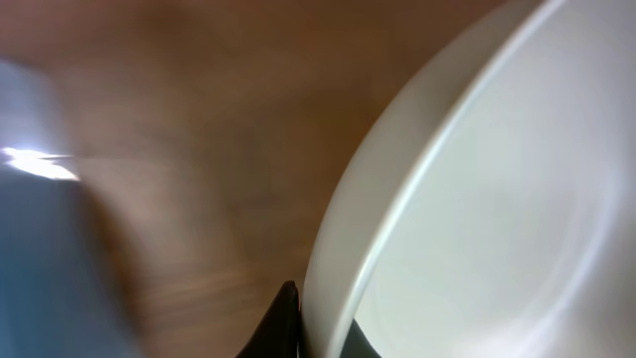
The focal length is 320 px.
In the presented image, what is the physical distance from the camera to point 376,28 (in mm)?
214

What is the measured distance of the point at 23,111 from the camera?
0.221m

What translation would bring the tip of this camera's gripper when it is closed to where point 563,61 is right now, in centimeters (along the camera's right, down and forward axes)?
(7.6, -7.0, 0.2)

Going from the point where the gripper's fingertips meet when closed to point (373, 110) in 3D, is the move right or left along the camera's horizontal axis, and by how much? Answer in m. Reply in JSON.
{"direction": "right", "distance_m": 0.039}

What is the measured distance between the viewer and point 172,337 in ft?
0.760

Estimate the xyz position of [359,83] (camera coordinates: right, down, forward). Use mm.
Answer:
(30, -64, 217)

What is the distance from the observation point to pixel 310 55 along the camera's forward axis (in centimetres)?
21.6

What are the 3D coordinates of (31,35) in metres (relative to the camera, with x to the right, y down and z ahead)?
(-0.194, -0.098, 0.219)

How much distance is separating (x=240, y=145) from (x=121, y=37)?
0.110 m

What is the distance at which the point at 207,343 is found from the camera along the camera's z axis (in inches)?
9.11

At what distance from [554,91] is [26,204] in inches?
12.12

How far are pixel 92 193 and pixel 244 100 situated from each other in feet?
0.414

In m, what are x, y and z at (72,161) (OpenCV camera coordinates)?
(-0.171, -0.011, 0.224)

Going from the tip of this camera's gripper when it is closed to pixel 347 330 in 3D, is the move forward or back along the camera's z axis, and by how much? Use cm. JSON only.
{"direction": "back", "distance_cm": 3.2}

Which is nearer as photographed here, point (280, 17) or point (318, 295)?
point (318, 295)

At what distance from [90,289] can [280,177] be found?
159 mm

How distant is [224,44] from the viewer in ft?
0.712

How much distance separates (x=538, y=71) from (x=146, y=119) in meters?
0.222

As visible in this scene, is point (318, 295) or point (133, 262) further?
point (133, 262)

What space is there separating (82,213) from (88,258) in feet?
0.106

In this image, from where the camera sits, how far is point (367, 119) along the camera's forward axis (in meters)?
0.218

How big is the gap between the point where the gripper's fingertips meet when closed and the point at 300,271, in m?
0.136

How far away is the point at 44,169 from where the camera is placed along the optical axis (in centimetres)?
22.4

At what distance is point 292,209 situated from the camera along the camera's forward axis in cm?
22.4
